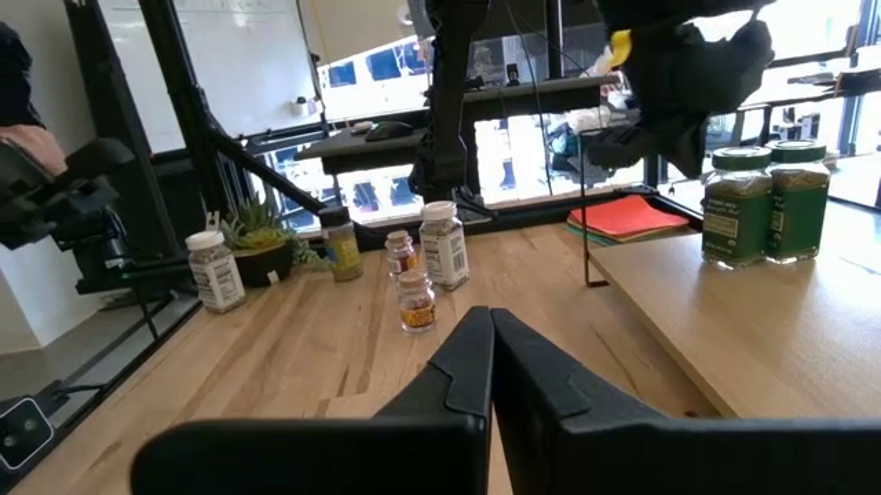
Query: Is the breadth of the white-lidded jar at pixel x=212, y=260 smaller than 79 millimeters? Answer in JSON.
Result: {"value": true}
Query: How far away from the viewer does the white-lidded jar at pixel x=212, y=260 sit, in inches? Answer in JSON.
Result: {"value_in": 23.0}
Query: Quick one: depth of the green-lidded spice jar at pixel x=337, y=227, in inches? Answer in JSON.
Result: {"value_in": 25.3}
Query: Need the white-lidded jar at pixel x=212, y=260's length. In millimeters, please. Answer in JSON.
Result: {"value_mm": 109}
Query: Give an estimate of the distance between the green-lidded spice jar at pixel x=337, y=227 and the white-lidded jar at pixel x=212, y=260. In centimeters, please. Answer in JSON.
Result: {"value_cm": 16.8}
